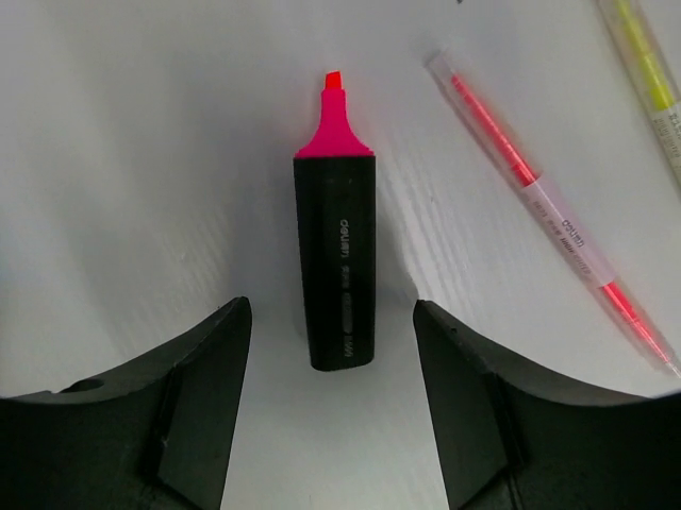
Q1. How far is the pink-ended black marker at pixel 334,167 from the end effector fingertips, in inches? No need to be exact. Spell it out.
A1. Two inches

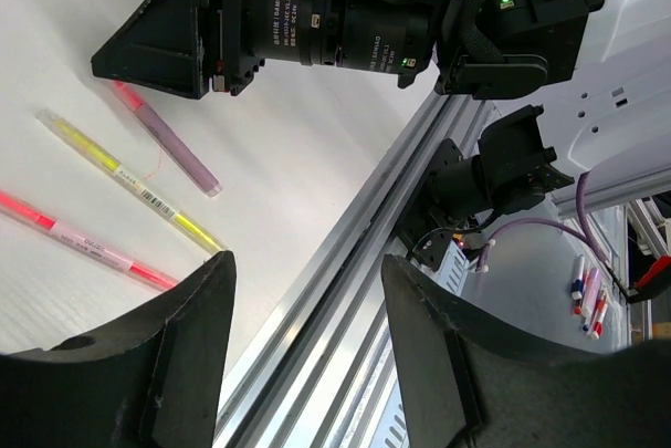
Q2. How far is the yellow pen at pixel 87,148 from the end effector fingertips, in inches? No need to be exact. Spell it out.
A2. Eight inches

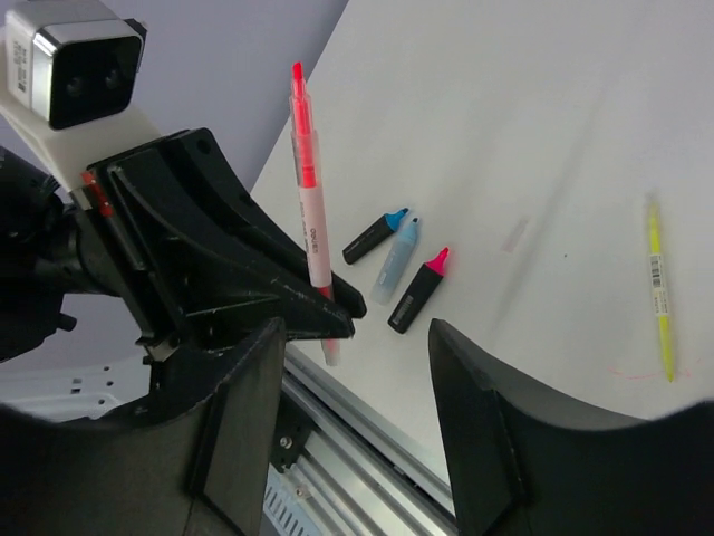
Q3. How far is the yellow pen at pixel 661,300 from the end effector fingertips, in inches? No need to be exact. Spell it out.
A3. Eleven inches

